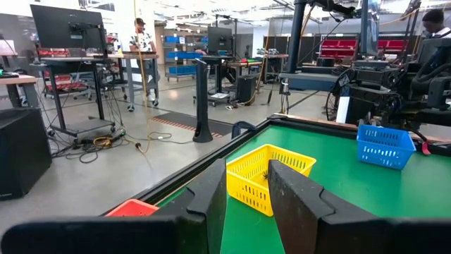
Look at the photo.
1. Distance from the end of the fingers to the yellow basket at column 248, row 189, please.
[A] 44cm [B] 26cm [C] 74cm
[B]
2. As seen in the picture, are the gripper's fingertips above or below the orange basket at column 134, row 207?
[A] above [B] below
[A]
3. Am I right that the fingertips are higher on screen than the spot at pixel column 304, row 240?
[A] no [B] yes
[B]
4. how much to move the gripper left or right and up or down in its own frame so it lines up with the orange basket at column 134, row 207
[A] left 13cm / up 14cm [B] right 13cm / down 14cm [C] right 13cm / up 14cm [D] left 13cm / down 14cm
[D]
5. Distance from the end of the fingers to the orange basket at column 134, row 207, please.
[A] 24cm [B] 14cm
[A]
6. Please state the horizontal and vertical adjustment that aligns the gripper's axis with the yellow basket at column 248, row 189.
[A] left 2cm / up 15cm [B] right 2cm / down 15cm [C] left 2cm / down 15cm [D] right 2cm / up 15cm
[B]
